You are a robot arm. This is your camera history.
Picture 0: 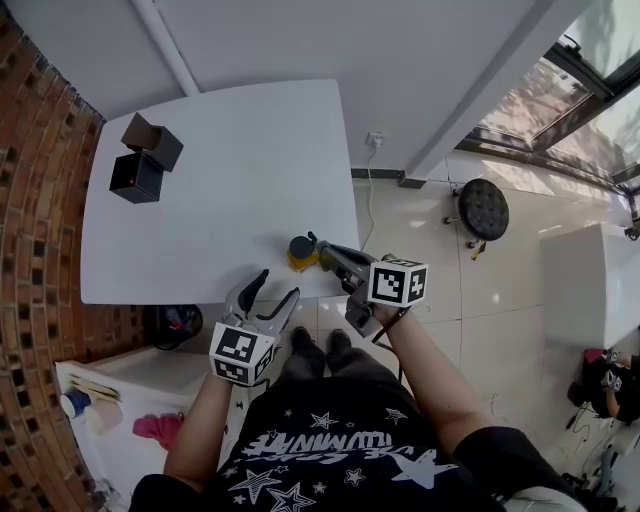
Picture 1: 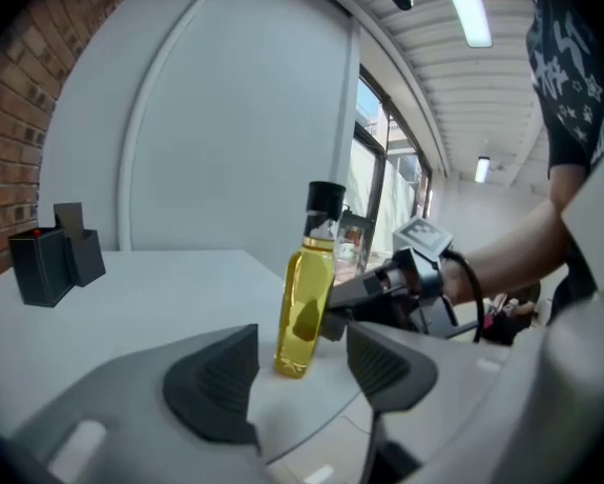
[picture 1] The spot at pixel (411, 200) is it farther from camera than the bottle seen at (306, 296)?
yes
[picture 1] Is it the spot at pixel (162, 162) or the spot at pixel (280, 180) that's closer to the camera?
the spot at pixel (162, 162)
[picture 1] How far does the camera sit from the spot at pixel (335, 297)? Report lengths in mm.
181mm
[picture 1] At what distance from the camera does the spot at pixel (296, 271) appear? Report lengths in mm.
141mm
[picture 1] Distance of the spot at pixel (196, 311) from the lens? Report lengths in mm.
221mm
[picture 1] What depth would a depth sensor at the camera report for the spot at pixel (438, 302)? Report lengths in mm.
137mm
